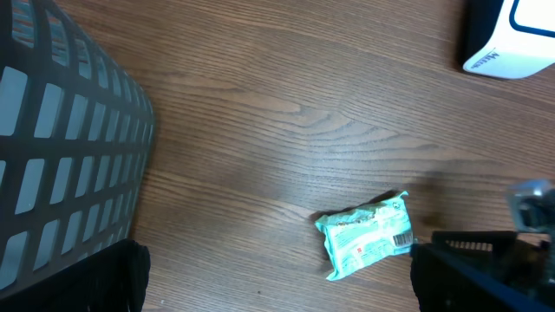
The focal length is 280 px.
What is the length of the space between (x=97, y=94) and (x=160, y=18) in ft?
0.70

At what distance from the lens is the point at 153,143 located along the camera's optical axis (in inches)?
13.47

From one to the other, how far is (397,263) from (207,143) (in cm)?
28.6

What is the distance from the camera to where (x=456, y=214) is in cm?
36.6

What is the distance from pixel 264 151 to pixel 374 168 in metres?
0.14

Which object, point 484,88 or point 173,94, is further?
point 484,88

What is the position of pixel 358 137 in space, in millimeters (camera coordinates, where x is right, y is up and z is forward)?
(102, 25, 358)

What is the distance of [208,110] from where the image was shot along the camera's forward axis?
34.7 cm

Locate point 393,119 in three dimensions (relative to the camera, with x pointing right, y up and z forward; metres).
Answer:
(0.147, 0.049, 0.360)

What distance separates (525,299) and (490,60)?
1.177 feet

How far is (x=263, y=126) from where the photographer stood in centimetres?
35.1

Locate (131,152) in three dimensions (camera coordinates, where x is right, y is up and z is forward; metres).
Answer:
(-0.132, 0.004, 0.252)

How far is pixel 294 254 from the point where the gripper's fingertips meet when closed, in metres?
0.27

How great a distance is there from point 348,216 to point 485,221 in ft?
0.63

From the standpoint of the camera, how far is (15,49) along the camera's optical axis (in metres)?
0.11

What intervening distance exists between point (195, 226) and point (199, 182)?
55mm

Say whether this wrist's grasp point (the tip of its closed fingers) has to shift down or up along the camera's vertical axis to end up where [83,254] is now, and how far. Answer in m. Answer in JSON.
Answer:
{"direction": "down", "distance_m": 0.037}

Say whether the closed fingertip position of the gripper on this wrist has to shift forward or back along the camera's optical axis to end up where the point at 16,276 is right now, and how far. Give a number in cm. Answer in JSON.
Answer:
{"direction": "forward", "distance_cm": 4.1}

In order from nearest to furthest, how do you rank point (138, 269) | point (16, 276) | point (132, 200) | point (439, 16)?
point (138, 269)
point (16, 276)
point (132, 200)
point (439, 16)

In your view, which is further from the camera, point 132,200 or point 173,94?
point 173,94

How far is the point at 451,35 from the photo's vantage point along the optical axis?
0.36 m

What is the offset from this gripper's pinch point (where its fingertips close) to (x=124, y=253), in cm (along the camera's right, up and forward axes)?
(-4.7, 0.4, -0.9)

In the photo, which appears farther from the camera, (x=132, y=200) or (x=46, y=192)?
(x=132, y=200)

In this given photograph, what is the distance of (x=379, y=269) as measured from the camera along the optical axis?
0.36m

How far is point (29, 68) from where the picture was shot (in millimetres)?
118

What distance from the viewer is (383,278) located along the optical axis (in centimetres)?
36.0

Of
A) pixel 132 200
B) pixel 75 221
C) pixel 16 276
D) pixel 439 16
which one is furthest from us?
pixel 439 16
